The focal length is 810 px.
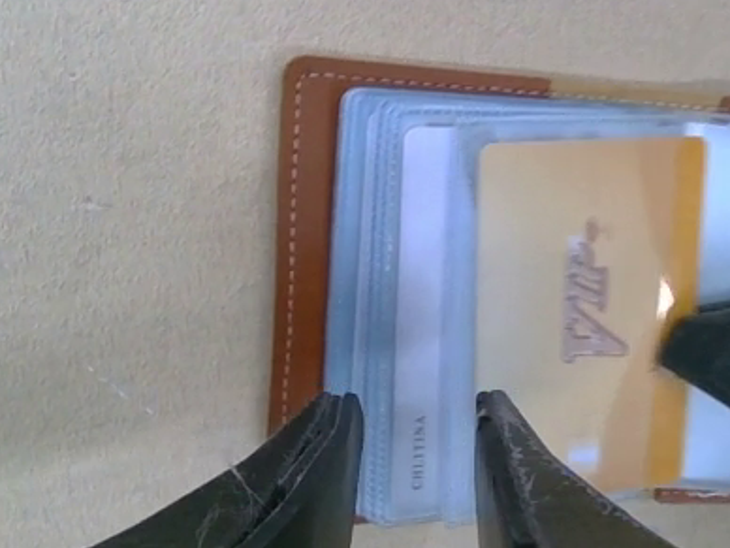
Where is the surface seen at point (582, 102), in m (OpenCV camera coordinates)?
(0.048, -0.038, 0.175)

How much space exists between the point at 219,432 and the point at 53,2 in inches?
3.59

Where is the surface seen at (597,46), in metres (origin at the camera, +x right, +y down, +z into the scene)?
(0.052, -0.051, 0.177)

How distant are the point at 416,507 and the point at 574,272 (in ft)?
0.209

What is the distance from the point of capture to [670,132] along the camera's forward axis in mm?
172

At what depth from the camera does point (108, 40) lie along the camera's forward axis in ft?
0.512

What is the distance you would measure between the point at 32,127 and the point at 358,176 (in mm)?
61

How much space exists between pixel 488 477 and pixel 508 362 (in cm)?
7.9

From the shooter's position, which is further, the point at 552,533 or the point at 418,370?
the point at 418,370

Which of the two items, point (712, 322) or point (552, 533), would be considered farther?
point (712, 322)

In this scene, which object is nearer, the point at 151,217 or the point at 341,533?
the point at 341,533

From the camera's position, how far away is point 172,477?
0.593 feet

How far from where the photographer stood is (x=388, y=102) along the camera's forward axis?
0.520ft

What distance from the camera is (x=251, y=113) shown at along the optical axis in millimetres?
165

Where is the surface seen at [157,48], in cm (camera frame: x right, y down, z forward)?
(-3.9, -4.3, 15.8)

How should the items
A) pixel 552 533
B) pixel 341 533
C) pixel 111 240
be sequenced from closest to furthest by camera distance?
pixel 552 533, pixel 341 533, pixel 111 240

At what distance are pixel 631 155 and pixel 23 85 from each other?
0.398ft

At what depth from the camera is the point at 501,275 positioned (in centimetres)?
17.2

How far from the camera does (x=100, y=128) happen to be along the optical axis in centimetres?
16.0

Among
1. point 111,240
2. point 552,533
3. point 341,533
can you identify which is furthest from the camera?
point 111,240

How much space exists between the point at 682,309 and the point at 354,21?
0.320ft

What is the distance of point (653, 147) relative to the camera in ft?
0.562

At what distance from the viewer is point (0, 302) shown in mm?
164
